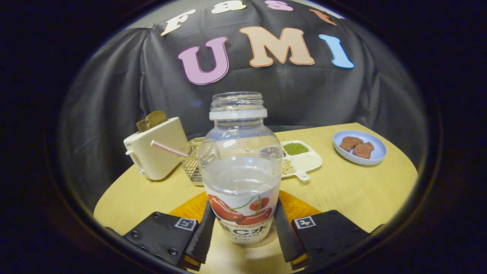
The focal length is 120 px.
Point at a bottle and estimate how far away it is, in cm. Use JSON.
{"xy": [241, 154], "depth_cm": 8.2}
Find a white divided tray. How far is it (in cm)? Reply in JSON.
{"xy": [306, 161], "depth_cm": 29.1}
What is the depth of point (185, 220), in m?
0.07
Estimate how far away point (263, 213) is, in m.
0.09
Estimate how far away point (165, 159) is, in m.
0.32
